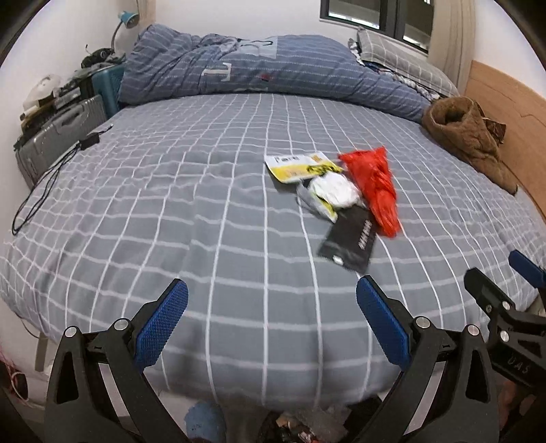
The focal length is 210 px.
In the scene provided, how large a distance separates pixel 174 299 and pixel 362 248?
0.21m

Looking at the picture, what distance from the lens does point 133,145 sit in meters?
0.41

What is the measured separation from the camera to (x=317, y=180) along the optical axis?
283 mm

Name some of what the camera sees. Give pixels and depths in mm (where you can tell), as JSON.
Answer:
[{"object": "red plastic bag", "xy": [377, 186], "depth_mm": 265}, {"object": "flat black packet", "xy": [351, 244], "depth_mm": 231}, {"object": "black cable", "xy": [44, 184]}, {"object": "crumpled white wrapper", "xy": [336, 191], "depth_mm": 268}]

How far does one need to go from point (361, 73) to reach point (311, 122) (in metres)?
0.47

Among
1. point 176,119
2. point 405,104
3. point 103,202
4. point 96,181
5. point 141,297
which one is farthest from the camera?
point 405,104

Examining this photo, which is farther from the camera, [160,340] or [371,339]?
[371,339]

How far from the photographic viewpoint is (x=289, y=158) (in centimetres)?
33.1

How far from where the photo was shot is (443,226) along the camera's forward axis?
0.26 metres

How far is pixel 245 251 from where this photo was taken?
212mm

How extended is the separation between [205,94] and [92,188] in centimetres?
70.2

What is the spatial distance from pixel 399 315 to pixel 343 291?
0.12m

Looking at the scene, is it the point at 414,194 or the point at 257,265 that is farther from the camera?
the point at 414,194

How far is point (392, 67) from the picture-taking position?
67.1 centimetres

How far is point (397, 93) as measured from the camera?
686mm

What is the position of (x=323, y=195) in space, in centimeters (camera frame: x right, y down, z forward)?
(6.8, -3.7, 26.4)

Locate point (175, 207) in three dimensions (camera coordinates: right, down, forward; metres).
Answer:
(-0.125, -0.022, 0.255)

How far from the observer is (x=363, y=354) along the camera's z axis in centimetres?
15.1
